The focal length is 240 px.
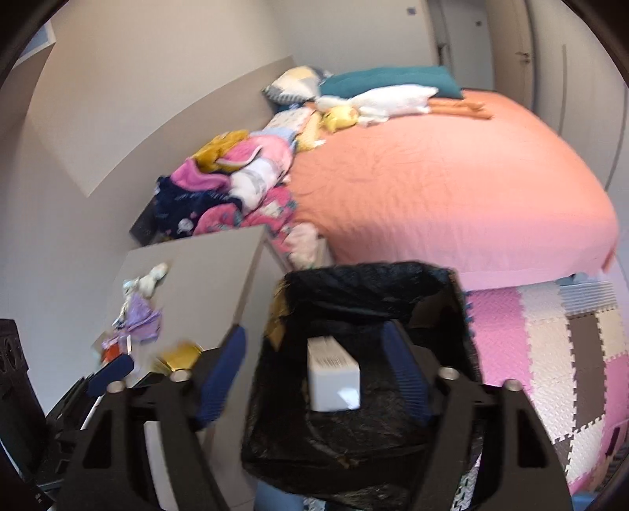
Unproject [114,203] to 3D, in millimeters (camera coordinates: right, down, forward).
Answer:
(-590, -178, 502)

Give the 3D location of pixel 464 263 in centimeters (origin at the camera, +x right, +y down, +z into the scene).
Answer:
(53.8, -0.5, 75.8)

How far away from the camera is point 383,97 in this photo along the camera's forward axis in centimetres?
111.9

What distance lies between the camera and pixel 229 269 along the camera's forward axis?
1.233ft

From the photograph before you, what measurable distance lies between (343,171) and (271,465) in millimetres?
981

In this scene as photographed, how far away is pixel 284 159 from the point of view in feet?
3.038

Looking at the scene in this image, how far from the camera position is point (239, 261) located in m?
0.378

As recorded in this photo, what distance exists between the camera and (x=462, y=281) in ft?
2.710

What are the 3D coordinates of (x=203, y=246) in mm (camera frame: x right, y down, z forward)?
(-220, -36, 435)

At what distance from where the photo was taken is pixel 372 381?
465 millimetres

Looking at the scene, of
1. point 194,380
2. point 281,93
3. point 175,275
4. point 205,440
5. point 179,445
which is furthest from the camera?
point 281,93

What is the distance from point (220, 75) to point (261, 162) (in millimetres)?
705

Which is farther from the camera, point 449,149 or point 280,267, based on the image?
point 449,149

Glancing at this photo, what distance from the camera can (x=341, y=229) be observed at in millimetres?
788

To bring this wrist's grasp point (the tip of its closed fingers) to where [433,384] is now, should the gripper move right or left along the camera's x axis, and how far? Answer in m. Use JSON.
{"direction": "right", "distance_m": 0.041}

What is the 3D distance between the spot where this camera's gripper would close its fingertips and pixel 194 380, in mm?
73

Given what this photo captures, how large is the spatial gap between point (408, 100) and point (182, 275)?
4.678ft

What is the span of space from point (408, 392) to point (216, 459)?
302 millimetres

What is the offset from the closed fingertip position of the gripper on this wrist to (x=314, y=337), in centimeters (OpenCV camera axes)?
(-0.4, 12.7, 39.8)

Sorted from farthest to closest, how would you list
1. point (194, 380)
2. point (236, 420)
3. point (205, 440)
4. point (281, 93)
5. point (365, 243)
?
point (281, 93)
point (365, 243)
point (236, 420)
point (205, 440)
point (194, 380)

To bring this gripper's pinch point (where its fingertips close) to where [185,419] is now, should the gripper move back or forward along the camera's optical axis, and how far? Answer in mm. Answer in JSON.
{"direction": "back", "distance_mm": 75}

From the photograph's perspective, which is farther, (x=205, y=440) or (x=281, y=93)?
(x=281, y=93)

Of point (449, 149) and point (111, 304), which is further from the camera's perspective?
point (449, 149)

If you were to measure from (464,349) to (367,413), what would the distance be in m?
0.264

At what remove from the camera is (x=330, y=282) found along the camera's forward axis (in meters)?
0.440

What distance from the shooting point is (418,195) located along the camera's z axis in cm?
75.9

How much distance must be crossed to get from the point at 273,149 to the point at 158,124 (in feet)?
1.561
